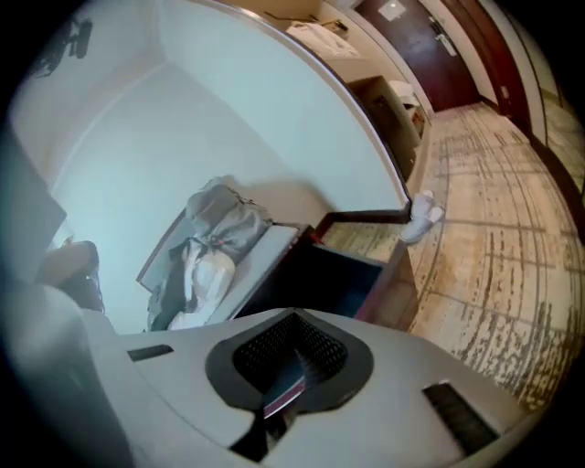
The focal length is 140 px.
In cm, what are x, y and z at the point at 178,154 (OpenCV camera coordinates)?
(-73.8, -54.0, 65.7)

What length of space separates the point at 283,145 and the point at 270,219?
0.55 m

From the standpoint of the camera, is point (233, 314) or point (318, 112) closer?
point (233, 314)

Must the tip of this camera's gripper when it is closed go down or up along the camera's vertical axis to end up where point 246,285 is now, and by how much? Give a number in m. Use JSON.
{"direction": "down", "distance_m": 0.092}

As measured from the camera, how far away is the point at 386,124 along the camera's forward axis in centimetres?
51.1

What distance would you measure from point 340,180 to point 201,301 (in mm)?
929

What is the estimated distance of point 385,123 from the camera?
1.661 feet

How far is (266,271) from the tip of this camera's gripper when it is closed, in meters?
0.30

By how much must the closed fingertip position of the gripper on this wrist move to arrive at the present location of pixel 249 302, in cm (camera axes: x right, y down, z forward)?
(-12.0, 12.8, 26.0)

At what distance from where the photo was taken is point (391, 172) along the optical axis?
529 millimetres

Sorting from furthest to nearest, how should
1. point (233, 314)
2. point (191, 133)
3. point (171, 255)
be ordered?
point (191, 133)
point (171, 255)
point (233, 314)

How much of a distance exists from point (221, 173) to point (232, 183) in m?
0.10

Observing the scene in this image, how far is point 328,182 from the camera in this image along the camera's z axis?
34.05 inches

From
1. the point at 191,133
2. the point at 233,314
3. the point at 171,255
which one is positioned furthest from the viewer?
the point at 191,133

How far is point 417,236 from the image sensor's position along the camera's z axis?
531 millimetres

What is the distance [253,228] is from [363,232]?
2.267ft

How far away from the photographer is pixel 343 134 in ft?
1.72

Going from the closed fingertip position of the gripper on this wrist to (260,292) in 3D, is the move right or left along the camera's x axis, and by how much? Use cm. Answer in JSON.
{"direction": "left", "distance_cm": 8.7}

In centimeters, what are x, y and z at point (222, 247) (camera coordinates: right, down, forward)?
(-32.6, 3.9, 59.7)

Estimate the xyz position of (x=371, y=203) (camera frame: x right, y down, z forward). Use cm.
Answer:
(46.8, -21.3, 75.3)

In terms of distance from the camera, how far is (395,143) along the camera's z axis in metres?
0.55

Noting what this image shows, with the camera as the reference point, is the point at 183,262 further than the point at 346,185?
No

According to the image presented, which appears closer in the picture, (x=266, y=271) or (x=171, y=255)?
(x=266, y=271)

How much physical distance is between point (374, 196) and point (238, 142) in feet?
3.12

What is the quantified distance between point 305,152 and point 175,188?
84.1cm

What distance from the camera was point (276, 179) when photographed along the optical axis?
963 mm

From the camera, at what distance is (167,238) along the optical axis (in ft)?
2.21
